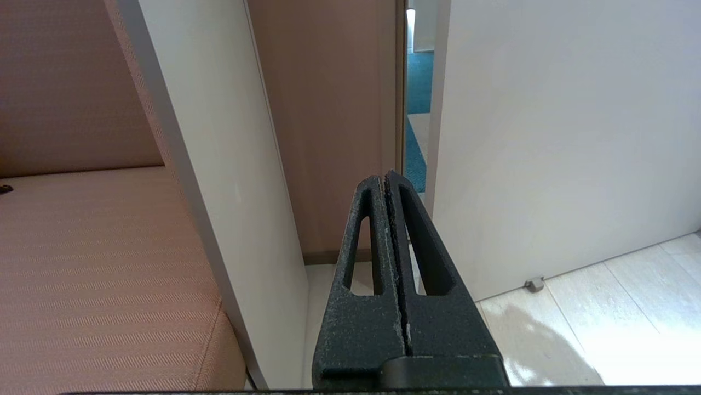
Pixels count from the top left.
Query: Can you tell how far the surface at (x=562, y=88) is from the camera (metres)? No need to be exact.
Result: 0.59 metres
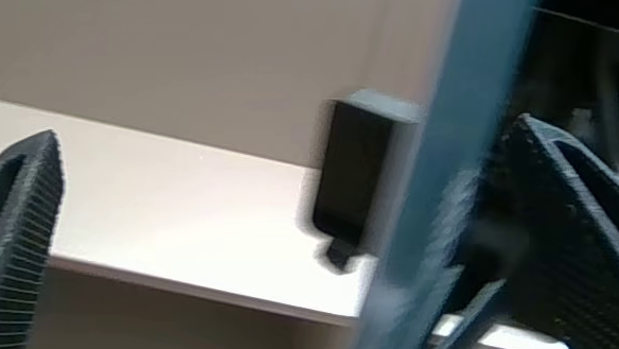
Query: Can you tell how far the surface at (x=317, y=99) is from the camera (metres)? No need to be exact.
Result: 1.35 metres
